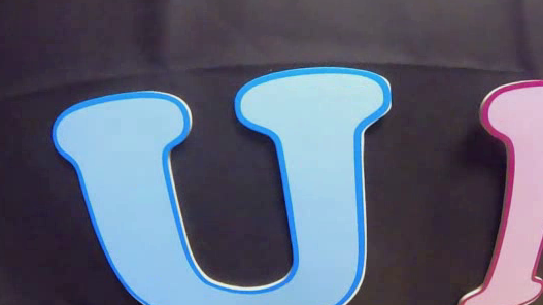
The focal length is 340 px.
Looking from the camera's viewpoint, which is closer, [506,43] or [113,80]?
[506,43]

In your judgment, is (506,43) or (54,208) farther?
(54,208)

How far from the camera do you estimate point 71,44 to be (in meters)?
0.30

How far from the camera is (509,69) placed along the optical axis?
23.9cm

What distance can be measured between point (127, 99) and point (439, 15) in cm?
30.1

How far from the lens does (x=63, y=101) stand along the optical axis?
12.26 inches

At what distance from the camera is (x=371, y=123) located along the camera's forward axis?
272mm

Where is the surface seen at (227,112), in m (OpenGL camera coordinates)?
(-0.040, 0.040, -0.291)

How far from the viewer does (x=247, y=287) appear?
0.32 meters

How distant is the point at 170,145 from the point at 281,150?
10.2cm

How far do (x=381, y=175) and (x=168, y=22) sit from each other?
0.849 feet

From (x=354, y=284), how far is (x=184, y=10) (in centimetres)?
34.8

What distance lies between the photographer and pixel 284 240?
0.30 metres

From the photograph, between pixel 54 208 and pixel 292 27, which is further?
pixel 54 208

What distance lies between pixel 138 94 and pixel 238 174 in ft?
0.42

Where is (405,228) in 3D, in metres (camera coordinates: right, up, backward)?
(0.126, -0.083, -0.288)

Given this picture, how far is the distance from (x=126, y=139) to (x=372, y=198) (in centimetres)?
24.3

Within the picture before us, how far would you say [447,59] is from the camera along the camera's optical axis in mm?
253

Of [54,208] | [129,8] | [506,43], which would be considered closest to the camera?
[506,43]

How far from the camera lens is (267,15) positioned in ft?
0.90

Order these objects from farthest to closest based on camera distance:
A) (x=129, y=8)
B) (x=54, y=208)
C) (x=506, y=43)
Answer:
(x=54, y=208) > (x=129, y=8) > (x=506, y=43)

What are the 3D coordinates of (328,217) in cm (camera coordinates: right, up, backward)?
(5.1, -6.8, -29.3)

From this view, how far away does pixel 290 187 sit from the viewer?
29.3 cm
